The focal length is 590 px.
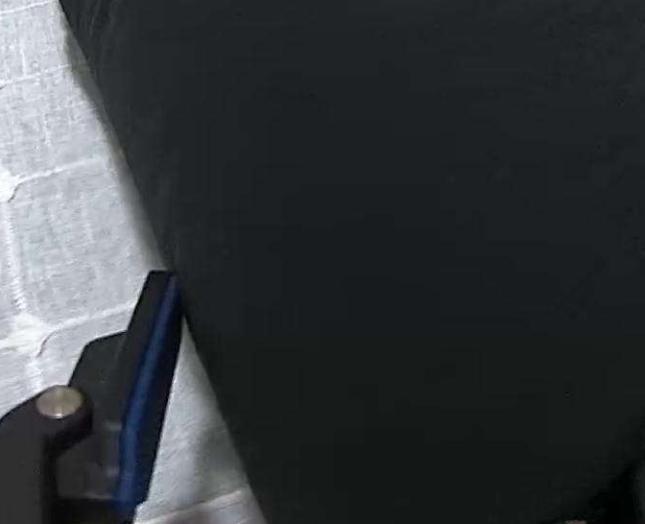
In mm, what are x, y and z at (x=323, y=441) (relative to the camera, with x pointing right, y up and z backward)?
(1, -28, -89)

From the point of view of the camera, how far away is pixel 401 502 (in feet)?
0.257

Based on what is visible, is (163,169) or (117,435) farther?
(163,169)

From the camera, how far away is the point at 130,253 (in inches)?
7.48

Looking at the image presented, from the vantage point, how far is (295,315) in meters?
0.098

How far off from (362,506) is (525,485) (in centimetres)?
2.4

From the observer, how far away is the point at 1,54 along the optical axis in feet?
0.818

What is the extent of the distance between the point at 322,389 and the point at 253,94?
63mm

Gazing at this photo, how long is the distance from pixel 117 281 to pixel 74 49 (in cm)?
13.9

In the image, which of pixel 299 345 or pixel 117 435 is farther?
pixel 299 345

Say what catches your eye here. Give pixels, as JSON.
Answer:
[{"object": "black garment", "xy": [479, 132]}]

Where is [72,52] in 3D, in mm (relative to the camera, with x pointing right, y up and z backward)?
(-120, 98, -252)

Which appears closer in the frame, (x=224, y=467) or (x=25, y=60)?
(x=224, y=467)

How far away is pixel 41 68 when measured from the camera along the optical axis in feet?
0.796

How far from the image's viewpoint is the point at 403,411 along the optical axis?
8.4 cm

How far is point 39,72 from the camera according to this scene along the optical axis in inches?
9.52

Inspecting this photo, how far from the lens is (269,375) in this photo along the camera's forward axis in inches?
3.90

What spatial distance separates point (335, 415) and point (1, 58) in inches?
10.03
